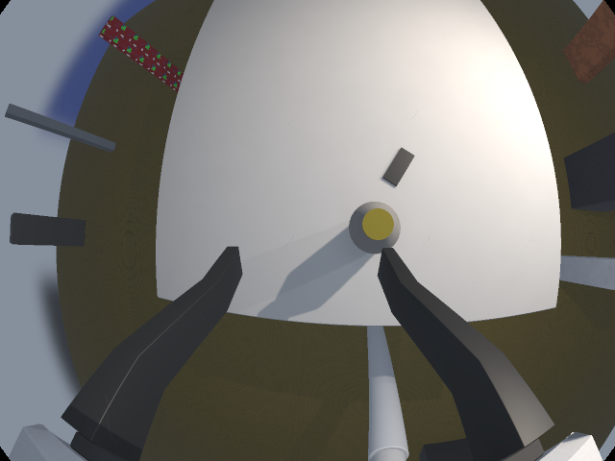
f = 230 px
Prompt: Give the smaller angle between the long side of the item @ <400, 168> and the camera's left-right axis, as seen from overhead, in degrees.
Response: ~56 deg

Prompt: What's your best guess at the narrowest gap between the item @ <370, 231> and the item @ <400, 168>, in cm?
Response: ~5.7 centimetres

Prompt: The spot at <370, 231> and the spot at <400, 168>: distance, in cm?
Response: ~20.2 centimetres

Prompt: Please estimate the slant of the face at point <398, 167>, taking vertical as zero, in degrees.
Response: ~90 deg

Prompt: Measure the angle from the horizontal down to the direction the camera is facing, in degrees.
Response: ~77 deg

